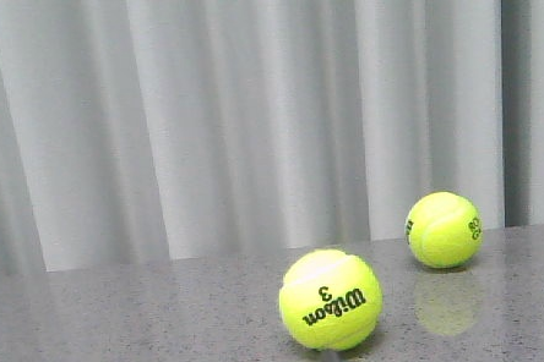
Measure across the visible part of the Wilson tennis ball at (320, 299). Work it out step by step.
Actual size ~ 6.7 cm
Edge pixels: (279, 299), (382, 299)
Size in pixels = 382 - 279 = 103 px
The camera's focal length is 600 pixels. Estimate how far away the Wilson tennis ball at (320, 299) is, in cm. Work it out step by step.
Depth = focal length * actual size / size in pixels = 600 * 6.7 / 103 = 39.0 cm
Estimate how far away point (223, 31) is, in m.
0.632
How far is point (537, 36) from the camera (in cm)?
61.0
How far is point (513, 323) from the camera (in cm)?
41.3
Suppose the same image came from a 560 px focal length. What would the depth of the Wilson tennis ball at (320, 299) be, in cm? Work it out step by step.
Depth = focal length * actual size / size in pixels = 560 * 6.7 / 103 = 36.4 cm
